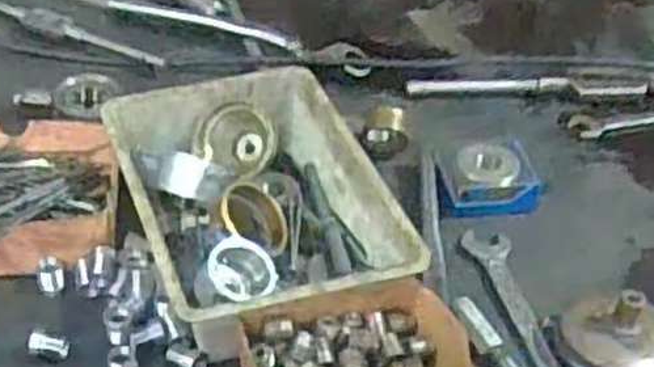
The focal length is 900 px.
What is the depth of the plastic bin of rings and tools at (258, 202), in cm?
66.6
